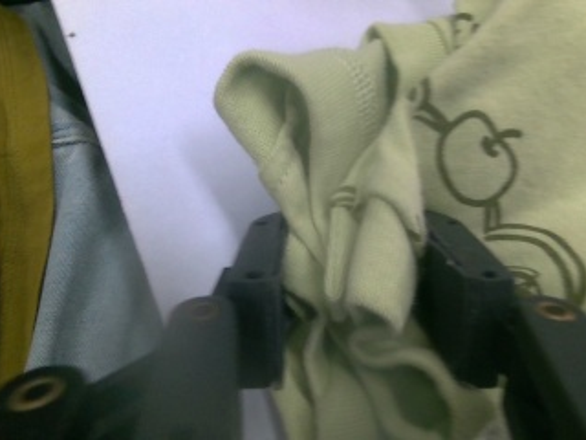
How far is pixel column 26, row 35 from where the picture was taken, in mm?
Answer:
251 millimeters
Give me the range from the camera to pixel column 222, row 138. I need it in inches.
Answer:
5.1 inches
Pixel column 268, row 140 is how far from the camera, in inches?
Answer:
3.6 inches
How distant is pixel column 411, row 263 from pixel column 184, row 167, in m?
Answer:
0.078 meters
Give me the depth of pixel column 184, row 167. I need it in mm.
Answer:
127 millimeters
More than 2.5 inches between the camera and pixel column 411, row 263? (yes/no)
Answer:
Yes
